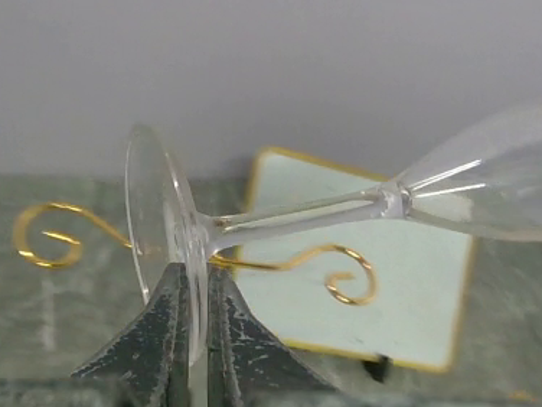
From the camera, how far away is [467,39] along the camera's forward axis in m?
0.690

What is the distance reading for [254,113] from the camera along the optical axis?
0.689m

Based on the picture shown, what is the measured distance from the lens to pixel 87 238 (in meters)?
0.632

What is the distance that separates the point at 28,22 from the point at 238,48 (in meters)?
0.212

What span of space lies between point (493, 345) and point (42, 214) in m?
0.616

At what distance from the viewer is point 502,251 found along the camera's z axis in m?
0.929

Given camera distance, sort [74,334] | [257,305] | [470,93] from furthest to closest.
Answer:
1. [470,93]
2. [257,305]
3. [74,334]

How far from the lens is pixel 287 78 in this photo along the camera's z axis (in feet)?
2.148

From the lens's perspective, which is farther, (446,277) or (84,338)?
(446,277)

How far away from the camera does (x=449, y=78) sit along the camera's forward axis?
74.4cm

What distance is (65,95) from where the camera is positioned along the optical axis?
573mm

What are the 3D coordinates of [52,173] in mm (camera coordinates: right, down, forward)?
(-266, -36, 663)

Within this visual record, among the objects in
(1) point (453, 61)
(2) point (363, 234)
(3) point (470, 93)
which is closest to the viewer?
(2) point (363, 234)

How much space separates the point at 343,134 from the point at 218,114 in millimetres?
195

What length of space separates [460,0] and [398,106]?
16.4 cm

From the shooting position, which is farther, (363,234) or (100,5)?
(363,234)

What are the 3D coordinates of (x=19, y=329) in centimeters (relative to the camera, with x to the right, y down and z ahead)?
(-25.2, 12.6, 53.9)

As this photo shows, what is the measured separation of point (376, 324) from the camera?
67.3 cm

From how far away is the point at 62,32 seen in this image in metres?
0.510

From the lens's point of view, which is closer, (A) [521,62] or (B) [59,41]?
(B) [59,41]

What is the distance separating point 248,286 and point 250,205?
3.47 inches

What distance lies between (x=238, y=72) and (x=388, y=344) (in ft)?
1.172

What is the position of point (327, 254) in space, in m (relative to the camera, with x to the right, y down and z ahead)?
(0.063, 0.059, 0.656)
